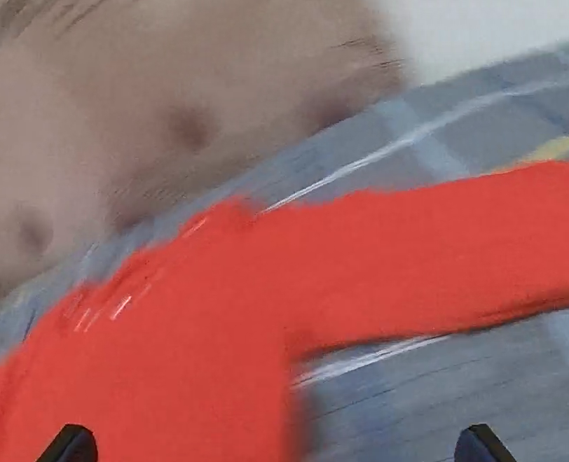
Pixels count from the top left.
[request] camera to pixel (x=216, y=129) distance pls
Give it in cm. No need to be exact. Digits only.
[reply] 46
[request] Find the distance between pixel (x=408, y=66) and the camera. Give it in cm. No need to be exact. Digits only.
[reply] 43
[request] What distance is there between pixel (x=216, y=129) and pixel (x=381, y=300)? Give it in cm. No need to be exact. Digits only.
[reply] 30
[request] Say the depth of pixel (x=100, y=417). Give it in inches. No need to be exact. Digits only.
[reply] 11
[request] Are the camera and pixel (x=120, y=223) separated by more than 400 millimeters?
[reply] yes
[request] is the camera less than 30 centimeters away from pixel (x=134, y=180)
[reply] no
